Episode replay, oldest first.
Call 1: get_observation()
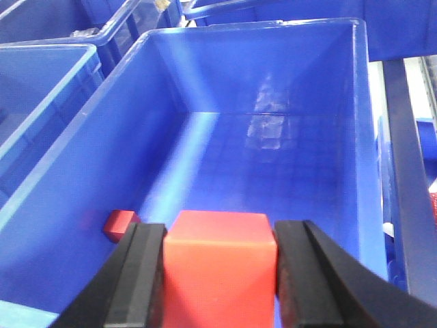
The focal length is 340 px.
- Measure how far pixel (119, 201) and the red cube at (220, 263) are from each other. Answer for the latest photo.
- 0.422 meters
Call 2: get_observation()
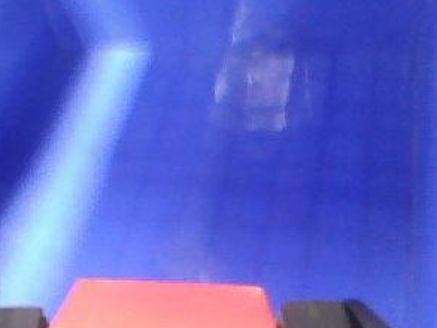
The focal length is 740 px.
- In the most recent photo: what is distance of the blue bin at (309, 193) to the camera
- 0.517 meters
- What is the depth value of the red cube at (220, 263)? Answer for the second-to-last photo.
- 0.100 meters
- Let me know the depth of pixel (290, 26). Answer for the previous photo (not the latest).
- 0.497 meters
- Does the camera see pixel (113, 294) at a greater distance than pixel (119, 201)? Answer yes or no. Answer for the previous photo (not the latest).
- No
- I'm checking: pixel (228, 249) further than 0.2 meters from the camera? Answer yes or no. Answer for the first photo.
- No
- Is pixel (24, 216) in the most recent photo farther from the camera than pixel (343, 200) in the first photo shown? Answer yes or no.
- Yes
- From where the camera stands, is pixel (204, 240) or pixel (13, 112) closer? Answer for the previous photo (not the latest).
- Pixel (204, 240)
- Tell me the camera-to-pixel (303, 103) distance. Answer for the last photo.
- 0.573 meters
